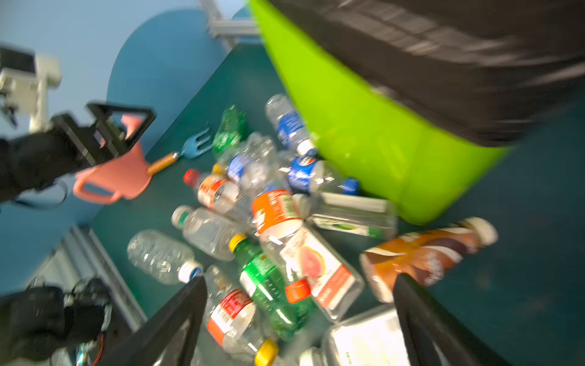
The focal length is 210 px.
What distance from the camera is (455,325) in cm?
6.8

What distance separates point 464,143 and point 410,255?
0.172 m

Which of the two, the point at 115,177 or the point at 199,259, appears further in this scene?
the point at 115,177

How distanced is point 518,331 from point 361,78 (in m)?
0.324

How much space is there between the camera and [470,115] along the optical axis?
4.21 inches

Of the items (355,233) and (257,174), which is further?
(257,174)

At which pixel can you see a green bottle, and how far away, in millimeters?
[269,285], 281 millimeters

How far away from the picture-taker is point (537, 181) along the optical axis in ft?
0.959

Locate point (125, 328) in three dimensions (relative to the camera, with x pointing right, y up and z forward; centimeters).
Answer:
(-30.3, -26.8, 36.8)

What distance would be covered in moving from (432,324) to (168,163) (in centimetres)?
61.0

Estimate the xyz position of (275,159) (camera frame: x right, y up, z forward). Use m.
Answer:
(-0.033, 0.017, 0.377)

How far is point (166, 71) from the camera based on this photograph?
62.7cm

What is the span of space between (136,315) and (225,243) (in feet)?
0.747

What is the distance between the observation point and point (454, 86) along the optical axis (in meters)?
0.102

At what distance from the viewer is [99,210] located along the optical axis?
0.556 metres

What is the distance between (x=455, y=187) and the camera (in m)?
0.182

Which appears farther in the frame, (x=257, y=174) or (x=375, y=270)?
(x=257, y=174)

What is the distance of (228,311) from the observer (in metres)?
0.281
